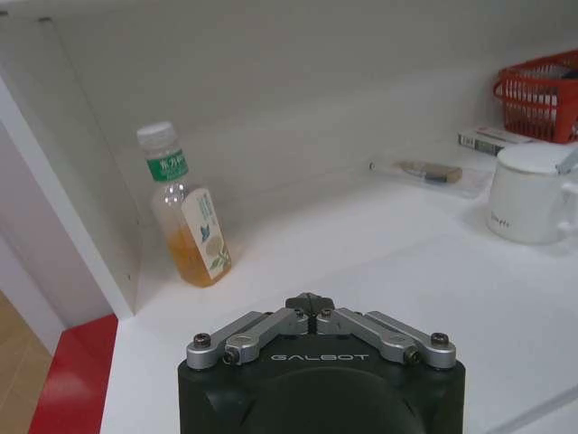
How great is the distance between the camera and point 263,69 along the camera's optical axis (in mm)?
581

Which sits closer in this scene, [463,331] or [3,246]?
[463,331]

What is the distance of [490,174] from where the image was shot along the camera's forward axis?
1.895 feet

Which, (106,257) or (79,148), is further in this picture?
(79,148)

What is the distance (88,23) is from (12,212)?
1.053 feet

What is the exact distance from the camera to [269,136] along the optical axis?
2.084 feet

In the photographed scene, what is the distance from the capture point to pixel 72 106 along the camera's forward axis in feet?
1.505

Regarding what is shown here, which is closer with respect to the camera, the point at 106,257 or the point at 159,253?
the point at 106,257

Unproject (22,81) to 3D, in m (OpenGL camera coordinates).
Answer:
(-0.255, 0.134, -0.335)

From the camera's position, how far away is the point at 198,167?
0.623m

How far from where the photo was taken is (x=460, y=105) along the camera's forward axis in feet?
2.364

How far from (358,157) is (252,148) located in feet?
0.701

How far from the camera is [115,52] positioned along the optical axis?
51.3 cm

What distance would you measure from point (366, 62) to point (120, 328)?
22.35 inches

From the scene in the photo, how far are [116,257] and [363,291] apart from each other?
0.307 m

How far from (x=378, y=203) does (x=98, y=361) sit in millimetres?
536

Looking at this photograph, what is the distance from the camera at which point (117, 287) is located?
0.418 m

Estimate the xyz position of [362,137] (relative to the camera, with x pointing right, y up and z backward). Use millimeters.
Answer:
(140, 164, -690)

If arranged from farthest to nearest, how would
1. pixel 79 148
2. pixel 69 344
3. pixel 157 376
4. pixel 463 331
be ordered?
1. pixel 69 344
2. pixel 79 148
3. pixel 157 376
4. pixel 463 331

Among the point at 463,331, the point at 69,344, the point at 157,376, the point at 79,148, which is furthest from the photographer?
the point at 69,344

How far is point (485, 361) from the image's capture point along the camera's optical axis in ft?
0.972

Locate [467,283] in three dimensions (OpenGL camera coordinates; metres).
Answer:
(0.188, -0.065, -0.375)

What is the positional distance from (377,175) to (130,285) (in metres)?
0.450
